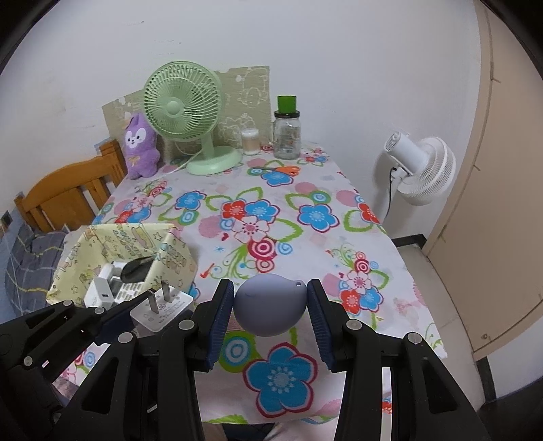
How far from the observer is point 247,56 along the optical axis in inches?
18.28

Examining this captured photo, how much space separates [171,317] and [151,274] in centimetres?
11.7

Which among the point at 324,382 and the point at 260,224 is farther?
the point at 260,224

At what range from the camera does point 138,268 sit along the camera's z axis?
0.893 ft

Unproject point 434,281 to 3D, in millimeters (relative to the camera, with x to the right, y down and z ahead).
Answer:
(1069, 319, 1016)

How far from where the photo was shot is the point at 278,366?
210 millimetres

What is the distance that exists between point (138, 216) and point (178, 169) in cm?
22.0

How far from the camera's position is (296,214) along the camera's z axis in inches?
15.86

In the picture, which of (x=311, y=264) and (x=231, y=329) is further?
(x=311, y=264)

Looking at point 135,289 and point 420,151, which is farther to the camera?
point 420,151

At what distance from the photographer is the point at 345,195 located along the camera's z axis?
446 millimetres

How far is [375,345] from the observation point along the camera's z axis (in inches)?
2.47

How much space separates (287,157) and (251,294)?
0.534 meters

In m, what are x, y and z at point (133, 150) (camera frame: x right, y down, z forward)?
(-0.428, -0.259, 0.519)

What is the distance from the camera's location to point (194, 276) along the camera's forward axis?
308mm

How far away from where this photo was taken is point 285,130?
0.525 m

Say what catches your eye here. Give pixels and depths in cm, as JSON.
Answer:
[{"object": "floral tablecloth", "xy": [258, 210], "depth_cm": 41.9}]

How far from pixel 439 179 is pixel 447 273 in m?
0.856
